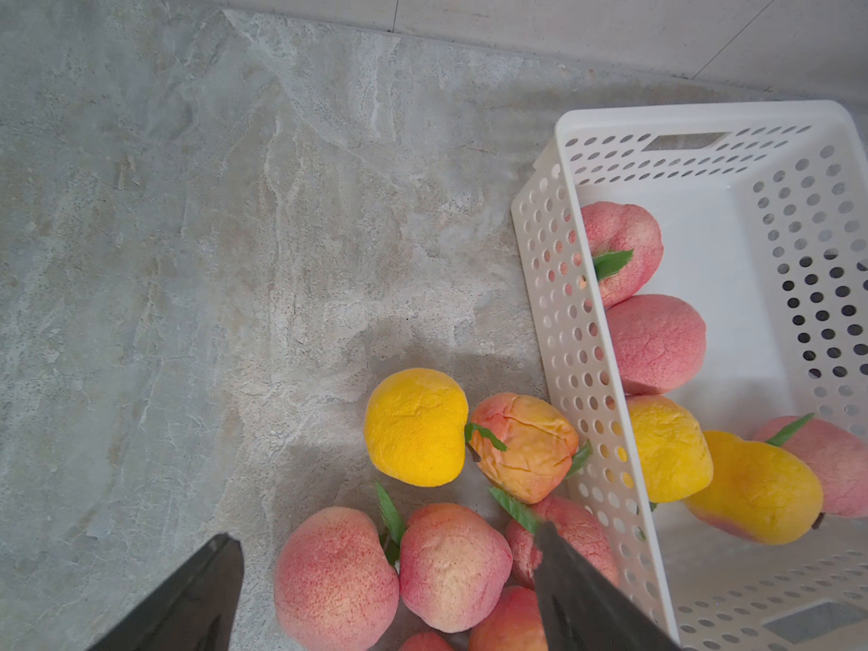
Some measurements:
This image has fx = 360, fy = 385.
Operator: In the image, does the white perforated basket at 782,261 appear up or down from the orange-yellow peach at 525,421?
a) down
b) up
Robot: b
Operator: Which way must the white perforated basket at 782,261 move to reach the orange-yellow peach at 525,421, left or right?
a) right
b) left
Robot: b
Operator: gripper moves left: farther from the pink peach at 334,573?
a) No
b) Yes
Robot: a
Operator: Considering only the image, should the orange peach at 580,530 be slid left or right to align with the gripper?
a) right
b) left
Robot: b
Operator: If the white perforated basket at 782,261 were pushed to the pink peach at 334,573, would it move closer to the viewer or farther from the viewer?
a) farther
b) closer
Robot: b
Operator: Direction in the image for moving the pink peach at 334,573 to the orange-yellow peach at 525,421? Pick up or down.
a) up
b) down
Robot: a
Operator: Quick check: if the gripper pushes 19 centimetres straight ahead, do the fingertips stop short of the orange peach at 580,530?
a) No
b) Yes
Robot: a
